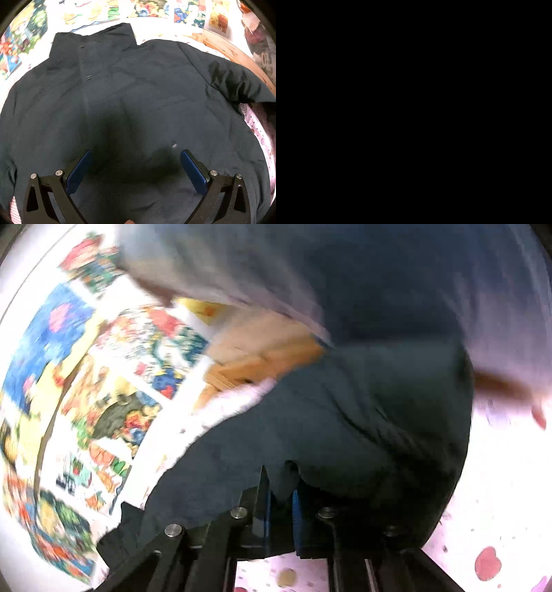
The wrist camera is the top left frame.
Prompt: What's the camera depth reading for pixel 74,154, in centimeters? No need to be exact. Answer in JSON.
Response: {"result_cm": 12}

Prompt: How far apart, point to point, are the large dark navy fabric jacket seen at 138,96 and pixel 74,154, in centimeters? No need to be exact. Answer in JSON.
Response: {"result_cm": 13}

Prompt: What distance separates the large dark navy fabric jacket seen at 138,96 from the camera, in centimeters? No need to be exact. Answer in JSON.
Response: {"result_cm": 16}

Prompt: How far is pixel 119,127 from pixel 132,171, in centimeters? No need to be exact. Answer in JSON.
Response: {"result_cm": 6}

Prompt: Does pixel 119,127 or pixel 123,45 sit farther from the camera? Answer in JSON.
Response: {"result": "pixel 123,45"}

